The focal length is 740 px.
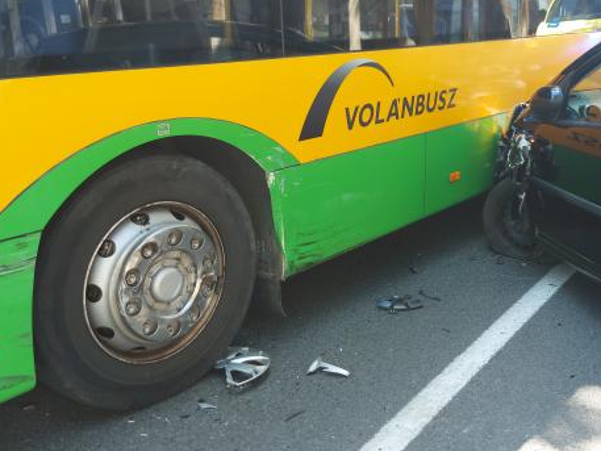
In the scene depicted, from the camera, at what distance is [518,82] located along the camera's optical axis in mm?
5691

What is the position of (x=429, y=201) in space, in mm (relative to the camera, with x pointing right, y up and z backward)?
(860, 157, -4873)

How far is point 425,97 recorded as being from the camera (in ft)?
15.2

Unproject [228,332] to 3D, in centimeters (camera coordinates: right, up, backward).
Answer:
(-34, -51, -366)

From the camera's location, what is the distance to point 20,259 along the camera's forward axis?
277 cm

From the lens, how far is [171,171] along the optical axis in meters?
3.25

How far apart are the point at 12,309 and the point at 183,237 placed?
31.1 inches

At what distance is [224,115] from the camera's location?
3355 millimetres

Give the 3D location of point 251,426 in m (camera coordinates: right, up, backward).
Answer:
(-0.20, -0.86, -3.28)

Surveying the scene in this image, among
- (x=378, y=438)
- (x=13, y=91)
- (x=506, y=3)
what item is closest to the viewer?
(x=13, y=91)

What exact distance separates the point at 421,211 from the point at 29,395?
2519 mm

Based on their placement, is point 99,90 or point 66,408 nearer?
point 99,90

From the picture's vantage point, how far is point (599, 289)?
15.0 ft

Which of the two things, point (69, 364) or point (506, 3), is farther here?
point (506, 3)

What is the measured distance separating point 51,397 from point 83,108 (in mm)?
1482

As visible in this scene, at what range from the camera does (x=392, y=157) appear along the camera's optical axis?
14.5 ft

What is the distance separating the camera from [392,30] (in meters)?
4.28

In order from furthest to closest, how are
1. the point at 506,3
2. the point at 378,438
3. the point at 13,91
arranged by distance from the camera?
1. the point at 506,3
2. the point at 378,438
3. the point at 13,91

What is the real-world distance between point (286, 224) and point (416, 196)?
4.14ft

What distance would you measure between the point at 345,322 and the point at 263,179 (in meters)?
1.08

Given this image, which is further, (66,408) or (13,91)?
(66,408)

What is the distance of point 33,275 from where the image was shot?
2.83 m

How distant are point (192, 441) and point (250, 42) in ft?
5.84
